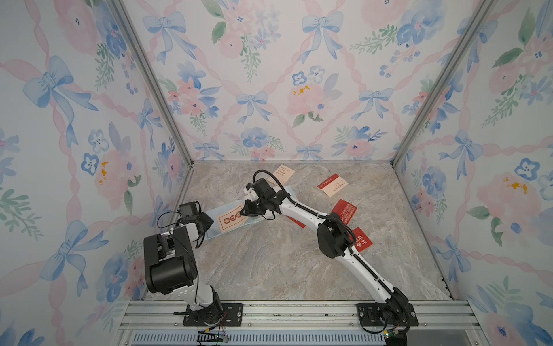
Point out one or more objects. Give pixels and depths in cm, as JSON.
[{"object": "aluminium base rail", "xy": [131, 315], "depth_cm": 76.5}]
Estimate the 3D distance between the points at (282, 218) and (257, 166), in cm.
36.4
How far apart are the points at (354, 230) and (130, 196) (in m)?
0.91
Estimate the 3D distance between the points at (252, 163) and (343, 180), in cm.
51.5
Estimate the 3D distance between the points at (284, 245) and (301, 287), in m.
0.18
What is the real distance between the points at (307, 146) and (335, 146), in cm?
15.9
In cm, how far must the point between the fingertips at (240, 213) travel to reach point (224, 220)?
8.0
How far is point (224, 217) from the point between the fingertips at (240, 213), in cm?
8.1
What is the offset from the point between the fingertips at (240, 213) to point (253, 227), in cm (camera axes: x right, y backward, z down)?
6.3, 1.1, 6.1
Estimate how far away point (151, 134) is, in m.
0.92
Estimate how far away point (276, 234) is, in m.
0.96
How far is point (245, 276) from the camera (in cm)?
84.6
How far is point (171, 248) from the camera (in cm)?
52.0
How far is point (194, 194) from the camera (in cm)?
109.8
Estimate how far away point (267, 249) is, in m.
0.91
